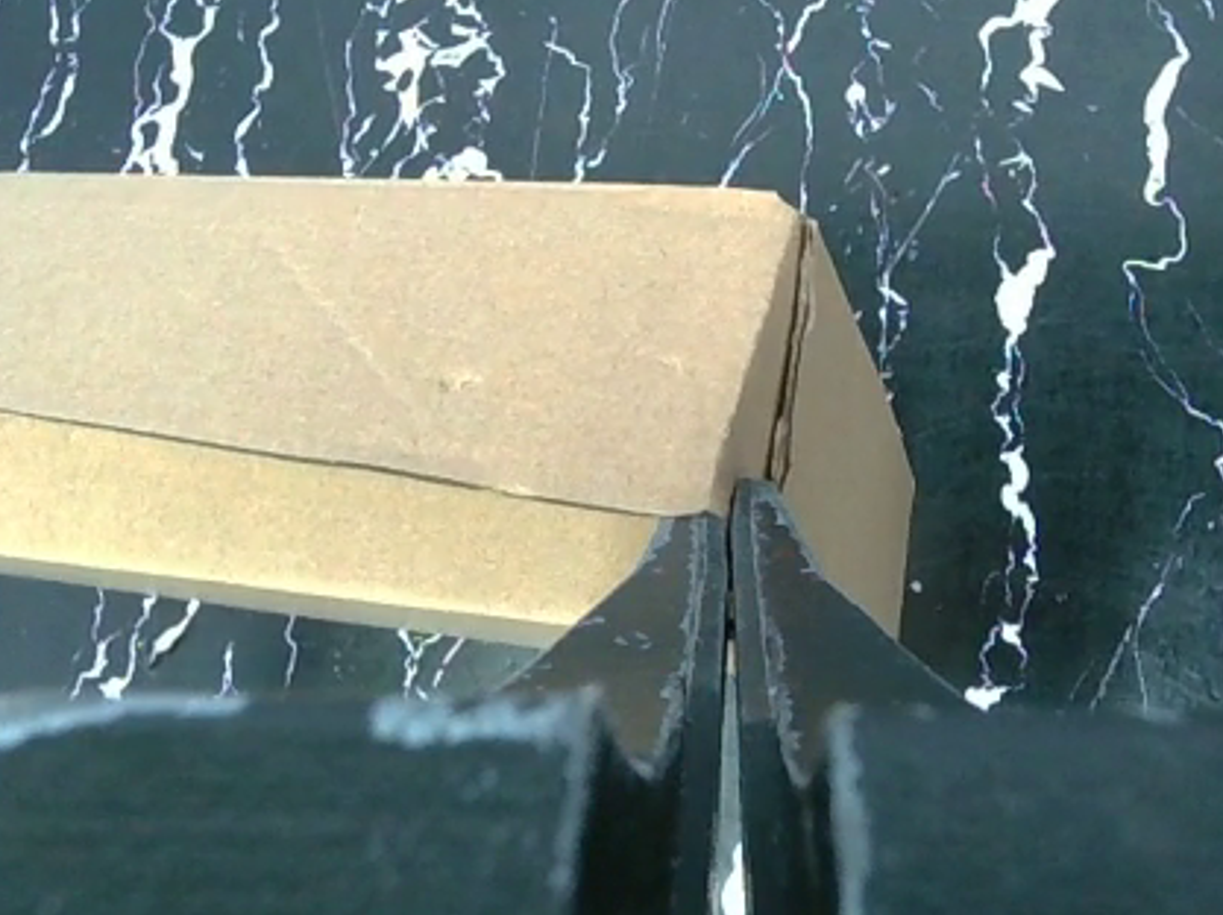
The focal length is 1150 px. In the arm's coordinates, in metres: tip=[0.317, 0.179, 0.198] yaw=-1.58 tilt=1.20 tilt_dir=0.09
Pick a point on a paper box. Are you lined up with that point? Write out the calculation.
Paper box: at (373, 403)
Spot straight below the gripper: (903, 630)
Error right in the picture ≈ -0.056 m
Error up in the picture ≈ 0.019 m
Picture right, in the arm's axes = (cos(yaw), sin(yaw)) = (cos(-1.58), sin(-1.58)) = (-0.009, -1.000)
Picture up, in the arm's axes = (-sin(yaw), cos(yaw)) = (1.000, -0.009)
Move = error right * picture right + error up * picture up = -0.056 * (-0.009, -1.000) + 0.019 * (1.000, -0.009) = (0.020, 0.056) m
Target = tip + move = (0.317, 0.179) + (0.020, 0.056) = (0.337, 0.235) m
Length of the move = sqrt(0.020^2 + 0.056^2) = 0.059 m
Lined up (within 0.02 m)? 0.059 >= 0.02, so no
